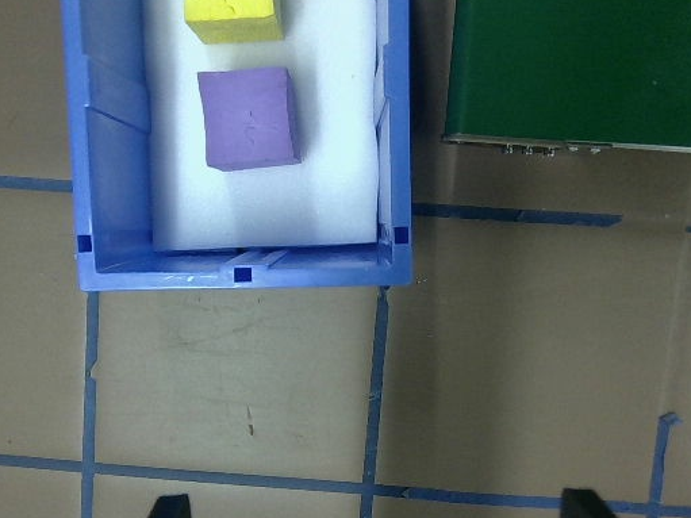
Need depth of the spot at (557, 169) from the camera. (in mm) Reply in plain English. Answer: Along the camera's viewing axis, the spot at (557, 169) is 499 mm out.
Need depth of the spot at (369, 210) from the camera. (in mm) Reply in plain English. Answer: Along the camera's viewing axis, the spot at (369, 210) is 479 mm out.
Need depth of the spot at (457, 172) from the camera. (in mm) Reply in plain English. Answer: Along the camera's viewing axis, the spot at (457, 172) is 501 mm out.
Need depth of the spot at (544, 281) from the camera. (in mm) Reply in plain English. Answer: Along the camera's viewing axis, the spot at (544, 281) is 508 mm out.
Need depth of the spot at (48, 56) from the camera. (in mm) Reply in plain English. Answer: Along the camera's viewing axis, the spot at (48, 56) is 496 mm out.
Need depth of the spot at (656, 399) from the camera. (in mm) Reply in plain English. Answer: Along the camera's viewing axis, the spot at (656, 399) is 517 mm out.
